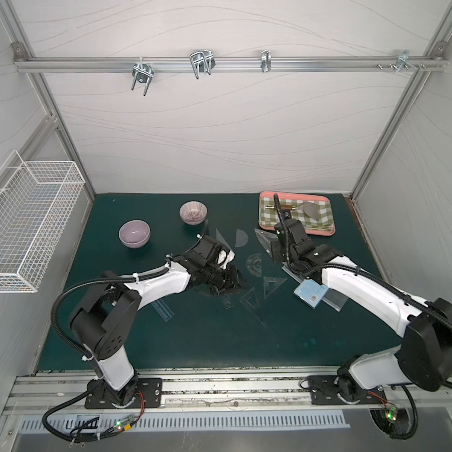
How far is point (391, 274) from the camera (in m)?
1.044
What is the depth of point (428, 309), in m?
0.450
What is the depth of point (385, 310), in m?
0.480
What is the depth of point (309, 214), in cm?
116.3
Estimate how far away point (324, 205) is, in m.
1.181
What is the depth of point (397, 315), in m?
0.460
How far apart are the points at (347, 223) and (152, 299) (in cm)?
91.8
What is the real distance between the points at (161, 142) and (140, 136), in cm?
8.3
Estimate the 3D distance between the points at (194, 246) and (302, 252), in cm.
27.8
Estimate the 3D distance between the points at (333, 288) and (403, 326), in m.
0.140
